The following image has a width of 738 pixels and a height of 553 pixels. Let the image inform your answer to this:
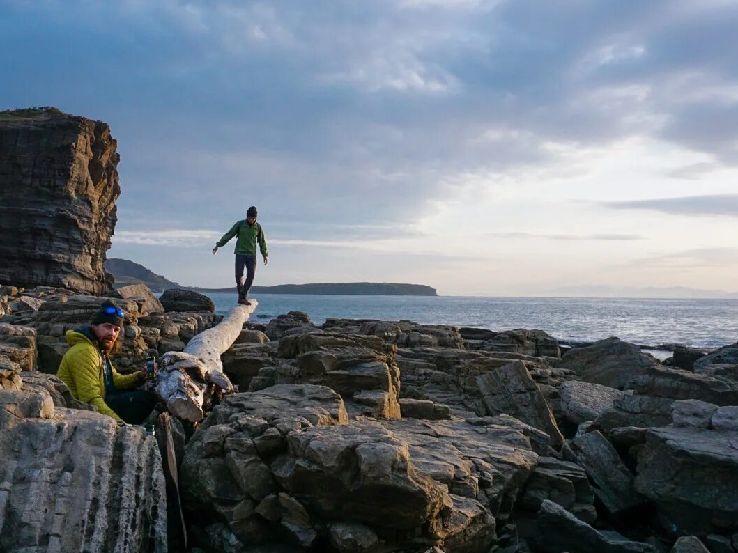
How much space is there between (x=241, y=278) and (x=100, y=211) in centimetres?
4266

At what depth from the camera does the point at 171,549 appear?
16.7ft

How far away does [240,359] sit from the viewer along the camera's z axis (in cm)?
1098

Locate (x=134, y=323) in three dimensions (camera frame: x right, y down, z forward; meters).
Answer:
(-4.51, 0.91, 11.24)

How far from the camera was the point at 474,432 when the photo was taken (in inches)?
326

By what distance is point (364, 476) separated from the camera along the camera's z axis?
16.4 feet

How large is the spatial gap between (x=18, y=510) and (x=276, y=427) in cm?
228

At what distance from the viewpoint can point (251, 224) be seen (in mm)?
15095

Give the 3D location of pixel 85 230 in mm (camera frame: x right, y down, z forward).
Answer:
(-23459, -3724, 47579)

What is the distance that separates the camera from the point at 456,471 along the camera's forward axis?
6333 mm

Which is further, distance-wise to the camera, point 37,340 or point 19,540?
point 37,340

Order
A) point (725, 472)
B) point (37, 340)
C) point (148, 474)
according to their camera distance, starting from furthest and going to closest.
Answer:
1. point (37, 340)
2. point (725, 472)
3. point (148, 474)

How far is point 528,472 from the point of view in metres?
7.26

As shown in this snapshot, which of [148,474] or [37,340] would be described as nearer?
[148,474]

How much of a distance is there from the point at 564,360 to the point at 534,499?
1159 centimetres

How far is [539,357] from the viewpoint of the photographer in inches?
766

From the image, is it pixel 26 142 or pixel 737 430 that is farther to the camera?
pixel 26 142

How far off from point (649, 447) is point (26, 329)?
8970 millimetres

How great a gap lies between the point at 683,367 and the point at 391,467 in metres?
20.0

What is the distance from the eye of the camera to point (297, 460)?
5291 mm

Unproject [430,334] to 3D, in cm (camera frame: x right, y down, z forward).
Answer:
(177, 173, 1859)

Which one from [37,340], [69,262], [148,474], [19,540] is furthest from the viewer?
[69,262]

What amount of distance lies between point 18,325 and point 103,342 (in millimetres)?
4285
